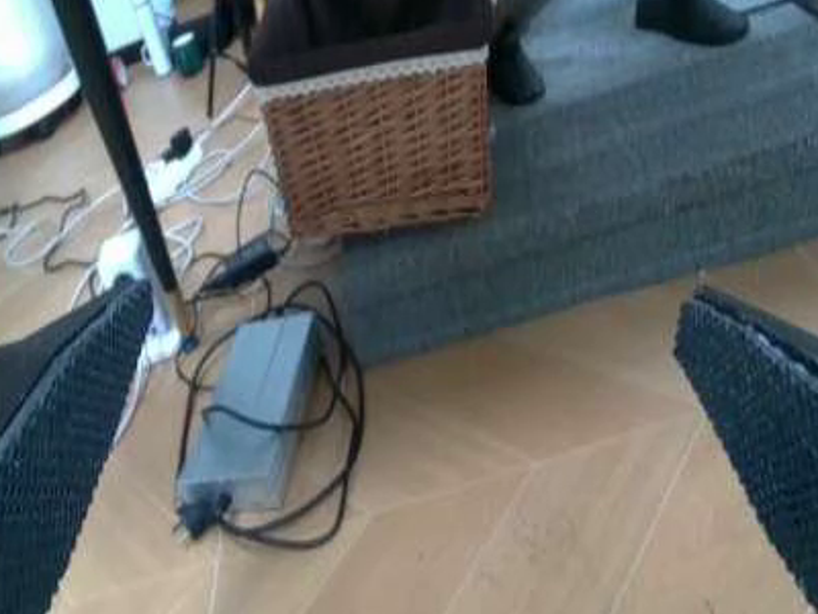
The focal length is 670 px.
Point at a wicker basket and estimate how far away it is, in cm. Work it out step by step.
Pixel: (381, 146)
Endpoints: (278, 163), (488, 130)
Apparent size = √((488 - 278)² + (163 - 130)²) = 213 px
True size ≈ 28.3 cm
Distance from the camera = focal length · true size / apparent size = 670 · 28.3 / 213 = 89.0 cm
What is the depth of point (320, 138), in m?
0.885
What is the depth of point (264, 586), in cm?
77.3
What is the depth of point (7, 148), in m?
2.277
